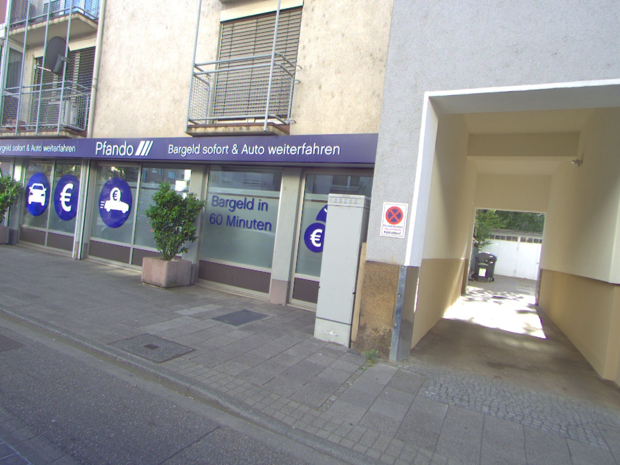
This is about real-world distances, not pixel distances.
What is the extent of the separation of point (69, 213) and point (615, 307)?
1141 centimetres

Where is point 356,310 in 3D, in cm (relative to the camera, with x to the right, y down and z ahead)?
(57, 94, 480)

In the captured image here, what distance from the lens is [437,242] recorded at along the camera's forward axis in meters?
6.35

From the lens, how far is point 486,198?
45.0ft

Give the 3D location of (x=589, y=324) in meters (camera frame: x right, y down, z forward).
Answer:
(4.41, 1.40, 6.21)

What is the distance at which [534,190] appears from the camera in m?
13.1

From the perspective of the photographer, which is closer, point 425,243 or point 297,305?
point 425,243

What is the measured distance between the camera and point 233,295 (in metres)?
7.32

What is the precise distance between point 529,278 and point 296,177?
24712 mm

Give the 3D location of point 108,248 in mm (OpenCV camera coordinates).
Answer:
(-4907, 366, 9099)

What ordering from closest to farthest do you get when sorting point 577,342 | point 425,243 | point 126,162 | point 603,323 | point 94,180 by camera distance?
point 425,243 → point 603,323 → point 577,342 → point 126,162 → point 94,180

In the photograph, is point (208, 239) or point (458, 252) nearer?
point (208, 239)

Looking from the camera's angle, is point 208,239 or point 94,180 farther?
point 94,180

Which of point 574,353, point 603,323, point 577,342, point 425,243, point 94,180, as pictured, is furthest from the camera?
point 94,180

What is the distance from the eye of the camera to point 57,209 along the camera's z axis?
10.1 m

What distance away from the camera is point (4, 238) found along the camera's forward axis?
10512 mm

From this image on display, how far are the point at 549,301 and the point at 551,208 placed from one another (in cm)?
290

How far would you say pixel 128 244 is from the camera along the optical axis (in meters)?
8.84

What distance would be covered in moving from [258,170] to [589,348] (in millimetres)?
6565

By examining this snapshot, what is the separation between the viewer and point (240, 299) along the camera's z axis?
278 inches

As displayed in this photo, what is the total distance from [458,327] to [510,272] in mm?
22395

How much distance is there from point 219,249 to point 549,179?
11126 millimetres

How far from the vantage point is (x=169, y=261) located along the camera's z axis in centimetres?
734
